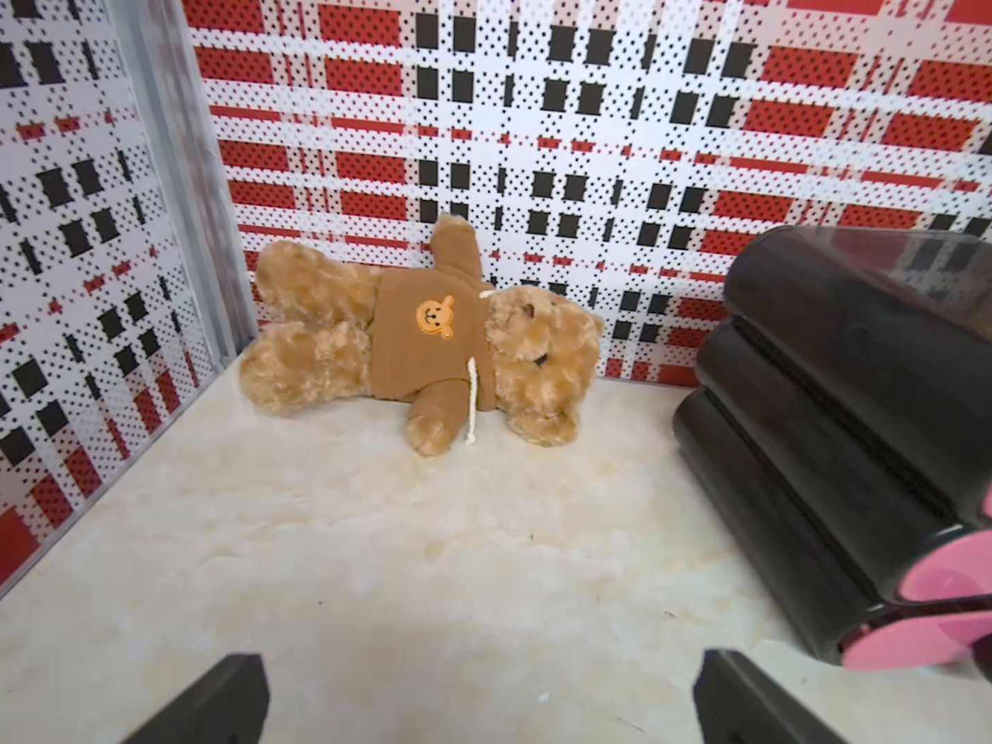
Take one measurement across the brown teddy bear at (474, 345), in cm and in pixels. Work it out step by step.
Actual span ≈ 28.5 cm
Opposite edges: (257, 285), (592, 378)
Apparent span = √((592 - 257)² + (378 - 285)²) = 348 px
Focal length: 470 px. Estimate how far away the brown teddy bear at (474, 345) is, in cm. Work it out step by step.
Distance from the camera = focal length · actual span / apparent span = 470 · 28.5 / 348 = 38.5 cm
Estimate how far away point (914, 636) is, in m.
0.24
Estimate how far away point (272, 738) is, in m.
0.23
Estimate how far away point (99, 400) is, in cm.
38.3
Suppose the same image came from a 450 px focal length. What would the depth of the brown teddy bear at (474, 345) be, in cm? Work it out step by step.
Distance from the camera = focal length · actual span / apparent span = 450 · 28.5 / 348 = 36.9 cm
